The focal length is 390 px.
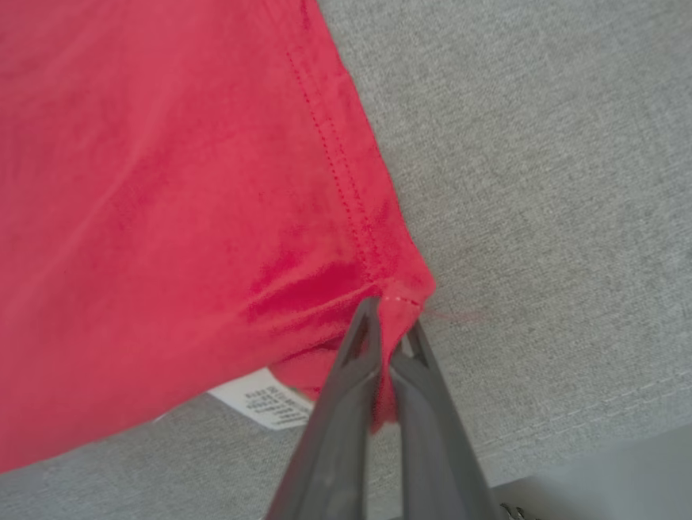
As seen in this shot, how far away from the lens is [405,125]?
5.13 inches

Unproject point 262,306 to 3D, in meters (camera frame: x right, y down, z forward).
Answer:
(-0.028, 0.016, 0.138)

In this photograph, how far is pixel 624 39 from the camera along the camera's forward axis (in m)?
0.12

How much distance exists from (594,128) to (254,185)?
0.371 feet

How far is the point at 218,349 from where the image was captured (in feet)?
0.46

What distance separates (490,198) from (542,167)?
1.9cm

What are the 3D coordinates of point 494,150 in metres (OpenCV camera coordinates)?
(0.047, -0.035, 0.121)

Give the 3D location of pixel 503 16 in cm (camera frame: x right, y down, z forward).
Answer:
(5.2, -7.9, 12.7)

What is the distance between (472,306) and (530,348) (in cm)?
2.3

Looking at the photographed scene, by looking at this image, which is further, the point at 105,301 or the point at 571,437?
the point at 105,301

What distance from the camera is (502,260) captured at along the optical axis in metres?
0.12

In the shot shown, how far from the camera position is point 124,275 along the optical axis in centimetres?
15.5

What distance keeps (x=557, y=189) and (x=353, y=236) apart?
0.220 ft

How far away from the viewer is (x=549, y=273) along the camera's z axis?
0.380ft

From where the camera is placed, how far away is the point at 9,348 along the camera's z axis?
0.17 m

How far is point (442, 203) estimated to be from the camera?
12.4cm

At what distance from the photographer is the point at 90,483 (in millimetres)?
155

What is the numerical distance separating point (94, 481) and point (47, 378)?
1.74 inches

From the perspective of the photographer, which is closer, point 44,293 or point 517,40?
point 517,40

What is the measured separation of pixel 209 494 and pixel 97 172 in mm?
127
